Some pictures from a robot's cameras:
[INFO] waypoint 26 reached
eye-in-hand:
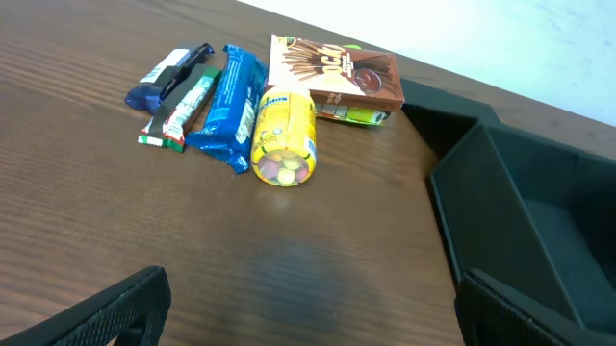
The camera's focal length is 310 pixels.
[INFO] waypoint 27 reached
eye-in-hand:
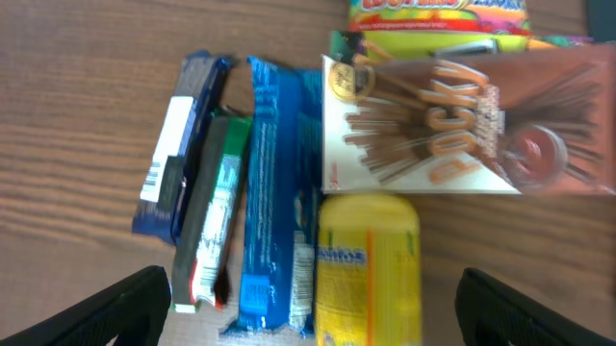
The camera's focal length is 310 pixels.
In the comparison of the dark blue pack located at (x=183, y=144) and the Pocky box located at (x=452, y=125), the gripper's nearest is the Pocky box.
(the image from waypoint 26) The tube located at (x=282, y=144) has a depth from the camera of twenty-five centimetres.
